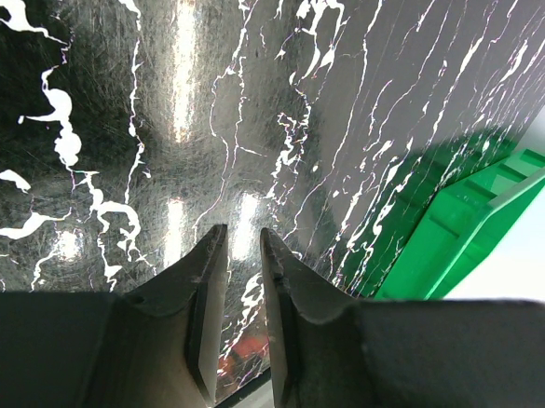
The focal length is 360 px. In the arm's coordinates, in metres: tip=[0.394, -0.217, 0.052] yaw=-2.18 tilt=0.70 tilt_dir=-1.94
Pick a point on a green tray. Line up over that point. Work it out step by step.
Green tray: pixel (469, 216)
Where the gripper would land: (191, 185)
Error right in the image ≈ 0.322 m
Error up in the image ≈ -0.182 m
Image right, in the arm's axes = (cos(yaw), sin(yaw)) = (cos(-2.18), sin(-2.18)) = (-0.572, -0.820)
Image up, in the arm's axes = (-sin(yaw), cos(yaw)) = (0.820, -0.572)
Move = error right * image right + error up * image up = 0.322 * (-0.572, -0.820) + (-0.182) * (0.820, -0.572) = (-0.333, -0.160) m
Target = tip + move = (0.394, -0.217) + (-0.333, -0.160) = (0.061, -0.377) m
Distance to move = sqrt((-0.333)^2 + (-0.160)^2) = 0.369 m
Lined up before the move (within 0.02 m)? 0.369 >= 0.02, so no
